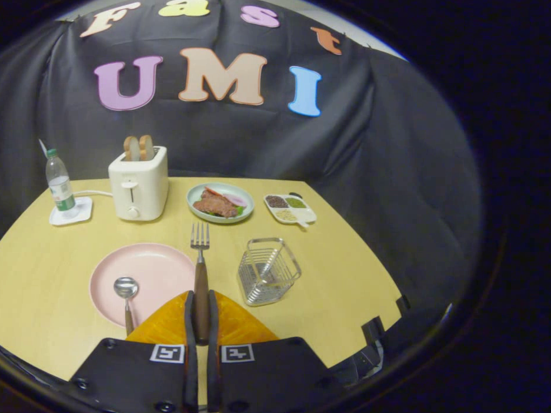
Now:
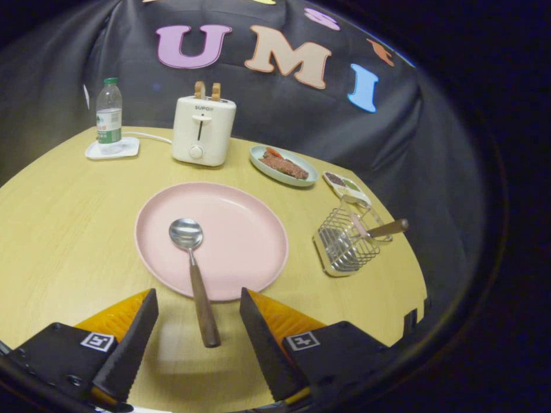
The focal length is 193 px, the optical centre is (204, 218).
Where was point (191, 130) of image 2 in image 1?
[124, 195]
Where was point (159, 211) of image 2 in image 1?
[105, 273]
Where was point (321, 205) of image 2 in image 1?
[256, 236]
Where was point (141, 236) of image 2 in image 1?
[95, 293]
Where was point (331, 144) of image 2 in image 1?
[278, 160]
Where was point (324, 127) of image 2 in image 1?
[267, 145]
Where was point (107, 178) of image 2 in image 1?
[69, 243]
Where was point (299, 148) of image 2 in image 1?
[246, 172]
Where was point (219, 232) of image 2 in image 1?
[152, 281]
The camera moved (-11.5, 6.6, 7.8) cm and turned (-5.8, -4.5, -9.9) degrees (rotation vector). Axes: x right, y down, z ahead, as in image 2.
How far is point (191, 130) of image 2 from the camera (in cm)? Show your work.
Match in image 1: (124, 195)
Lens distortion: too large to triangulate
Depth by eye ≈ 35.5 cm
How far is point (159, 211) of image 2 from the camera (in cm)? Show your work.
Match in image 1: (105, 273)
Lens distortion: too large to triangulate
Depth by eye ≈ 28.1 cm
